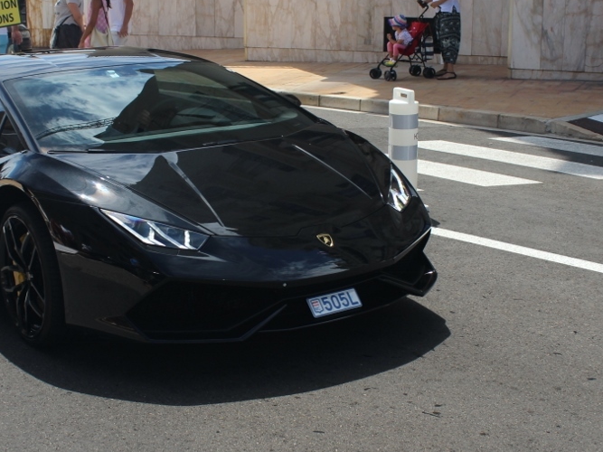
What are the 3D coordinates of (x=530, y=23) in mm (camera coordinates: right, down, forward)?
(3266, -2900, 16444)

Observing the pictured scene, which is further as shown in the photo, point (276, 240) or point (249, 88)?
point (249, 88)

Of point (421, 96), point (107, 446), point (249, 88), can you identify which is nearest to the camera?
point (107, 446)

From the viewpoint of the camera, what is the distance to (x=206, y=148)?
5.80m

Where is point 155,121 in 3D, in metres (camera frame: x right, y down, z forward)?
(-0.78, -0.56, 6.07)

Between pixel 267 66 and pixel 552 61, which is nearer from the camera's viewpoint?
pixel 552 61

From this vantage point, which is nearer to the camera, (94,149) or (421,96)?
(94,149)

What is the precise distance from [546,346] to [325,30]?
1481cm

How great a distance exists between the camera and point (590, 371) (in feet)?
17.1

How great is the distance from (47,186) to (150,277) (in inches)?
32.8

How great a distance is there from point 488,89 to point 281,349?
1070cm

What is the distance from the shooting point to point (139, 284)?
4.92 m

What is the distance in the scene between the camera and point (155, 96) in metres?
6.27

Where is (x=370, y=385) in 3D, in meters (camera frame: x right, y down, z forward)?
(0.30, 0.70, 5.03)

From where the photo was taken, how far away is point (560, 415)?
4.69 metres

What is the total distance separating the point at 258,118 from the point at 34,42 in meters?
20.1

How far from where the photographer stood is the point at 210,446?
443 cm

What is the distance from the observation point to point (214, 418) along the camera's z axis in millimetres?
4703

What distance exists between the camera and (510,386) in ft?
16.5

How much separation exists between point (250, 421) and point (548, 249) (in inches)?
133

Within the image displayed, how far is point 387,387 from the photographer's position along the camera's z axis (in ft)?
16.4

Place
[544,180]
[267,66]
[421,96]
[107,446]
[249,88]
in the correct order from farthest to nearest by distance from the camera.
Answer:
[267,66] → [421,96] → [544,180] → [249,88] → [107,446]

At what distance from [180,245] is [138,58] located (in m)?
2.07
